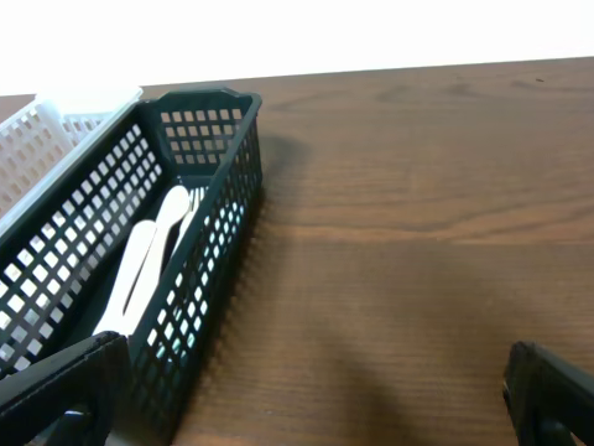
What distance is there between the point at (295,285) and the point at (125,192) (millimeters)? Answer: 178
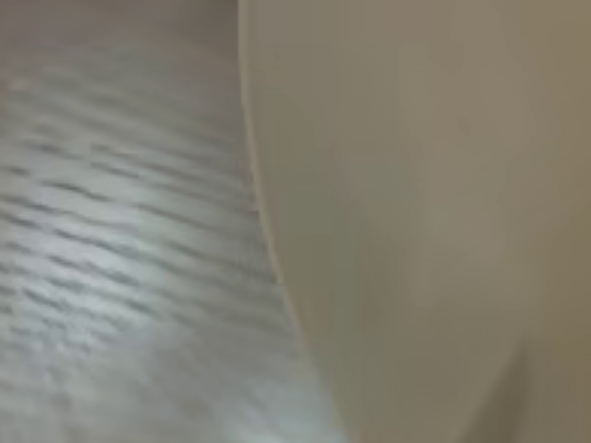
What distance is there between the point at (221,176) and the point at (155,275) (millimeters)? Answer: 20
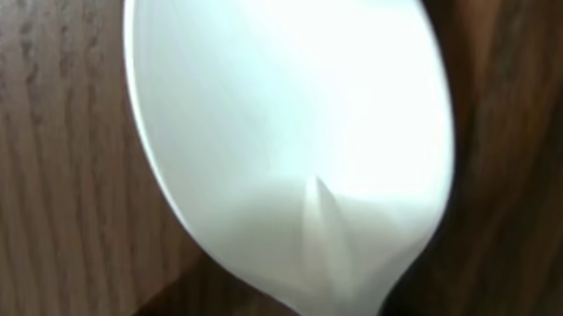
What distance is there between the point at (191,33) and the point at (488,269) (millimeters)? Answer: 62
